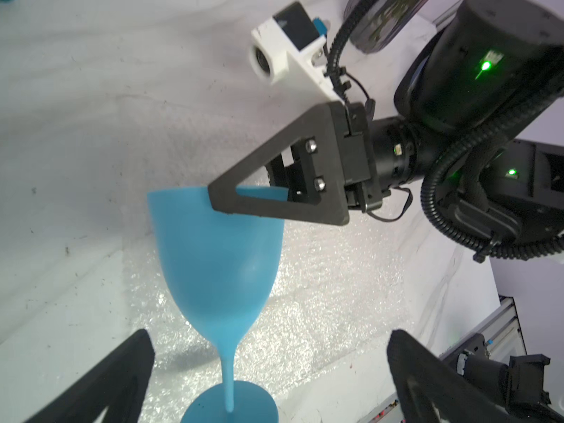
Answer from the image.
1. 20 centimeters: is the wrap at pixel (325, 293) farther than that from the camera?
Yes.
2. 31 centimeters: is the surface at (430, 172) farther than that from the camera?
No.
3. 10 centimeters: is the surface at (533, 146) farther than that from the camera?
Yes.
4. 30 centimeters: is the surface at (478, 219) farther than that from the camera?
No.
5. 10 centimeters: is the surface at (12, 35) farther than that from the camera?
Yes.
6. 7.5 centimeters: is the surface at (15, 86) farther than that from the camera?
Yes.
